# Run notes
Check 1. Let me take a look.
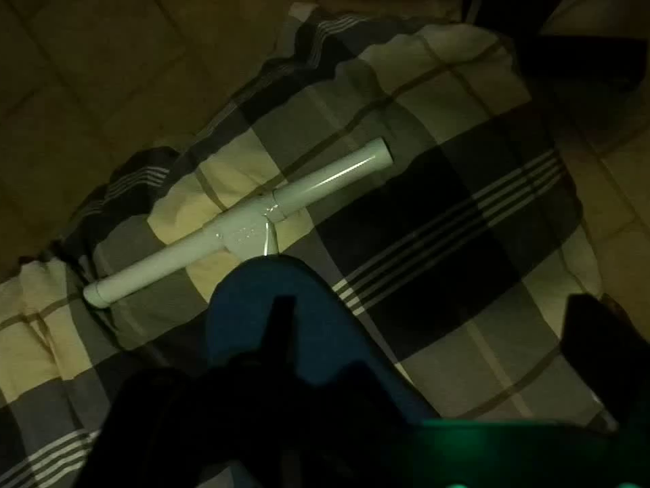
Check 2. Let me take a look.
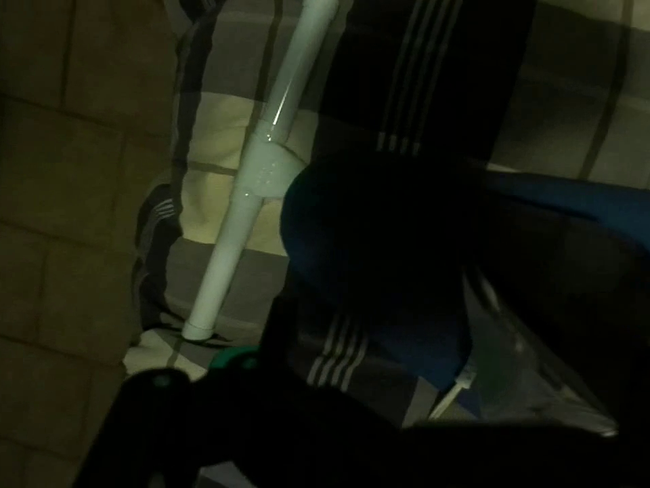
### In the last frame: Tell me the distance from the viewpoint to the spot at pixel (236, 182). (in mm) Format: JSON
{"result_mm": 476}

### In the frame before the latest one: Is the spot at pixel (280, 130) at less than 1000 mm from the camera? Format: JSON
{"result": true}

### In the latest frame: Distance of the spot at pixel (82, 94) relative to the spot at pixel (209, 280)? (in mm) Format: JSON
{"result_mm": 913}

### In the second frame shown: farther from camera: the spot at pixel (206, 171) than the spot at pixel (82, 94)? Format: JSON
{"result": false}

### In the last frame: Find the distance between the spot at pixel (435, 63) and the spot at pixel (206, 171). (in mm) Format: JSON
{"result_mm": 239}

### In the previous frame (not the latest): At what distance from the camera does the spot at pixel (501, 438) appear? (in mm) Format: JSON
{"result_mm": 91}

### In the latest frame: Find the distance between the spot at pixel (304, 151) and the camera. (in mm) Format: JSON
{"result_mm": 456}

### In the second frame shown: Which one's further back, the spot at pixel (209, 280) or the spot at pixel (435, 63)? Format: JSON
{"result": "spot at pixel (209, 280)"}

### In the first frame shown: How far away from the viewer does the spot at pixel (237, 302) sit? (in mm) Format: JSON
{"result_mm": 477}

